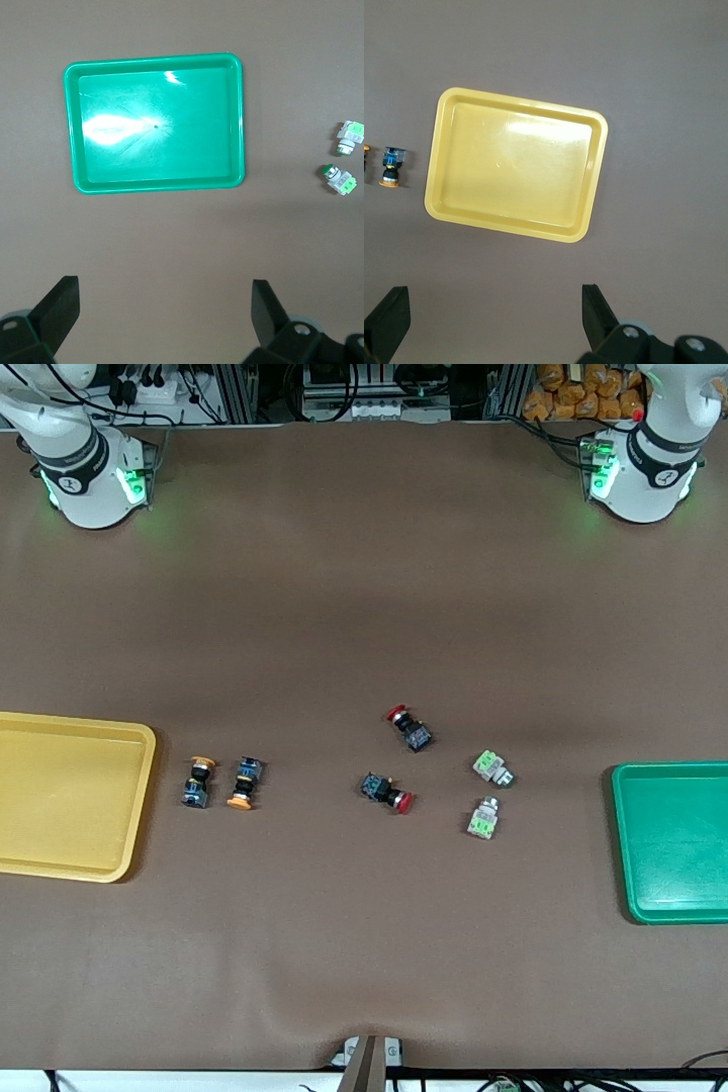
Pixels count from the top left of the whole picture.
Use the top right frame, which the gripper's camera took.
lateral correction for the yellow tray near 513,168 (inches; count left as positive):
-0.5
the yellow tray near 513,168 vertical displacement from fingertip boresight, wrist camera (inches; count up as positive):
1.6
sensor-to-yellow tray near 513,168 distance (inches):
23.7
